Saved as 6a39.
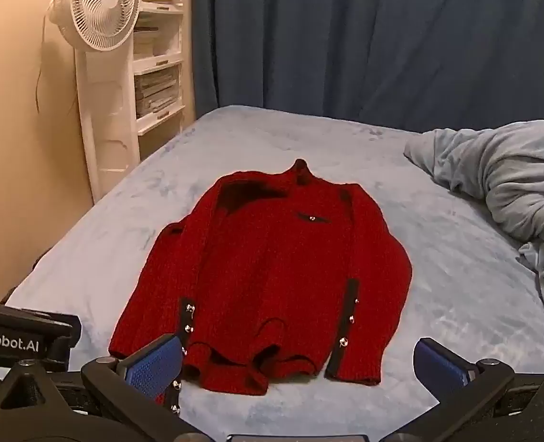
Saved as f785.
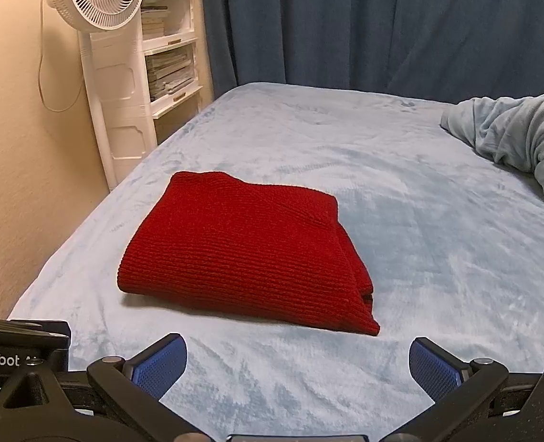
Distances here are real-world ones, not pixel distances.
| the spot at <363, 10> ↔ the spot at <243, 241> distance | 47.9 in |
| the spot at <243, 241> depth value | 16.8 in |
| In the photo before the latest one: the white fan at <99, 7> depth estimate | 29.7 in |
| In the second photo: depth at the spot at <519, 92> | 45.2 in |
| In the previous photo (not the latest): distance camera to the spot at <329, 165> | 40.7 in |
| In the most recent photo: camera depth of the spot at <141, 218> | 23.3 in |
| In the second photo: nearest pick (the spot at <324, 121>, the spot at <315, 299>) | the spot at <315, 299> |
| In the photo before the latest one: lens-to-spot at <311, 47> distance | 53.8 in |
